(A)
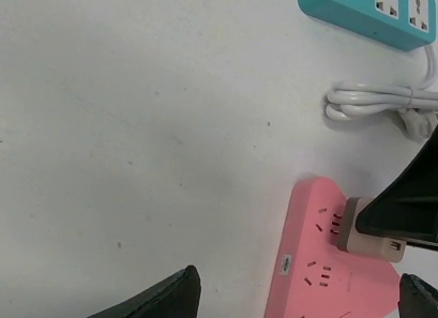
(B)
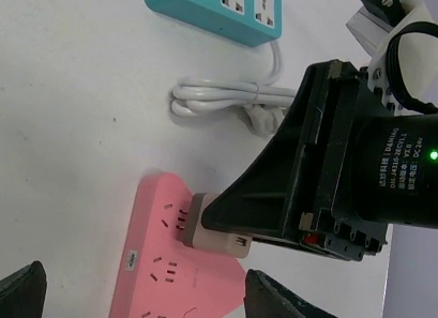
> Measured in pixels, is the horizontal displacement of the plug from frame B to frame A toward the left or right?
Right
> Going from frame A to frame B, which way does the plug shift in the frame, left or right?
Left
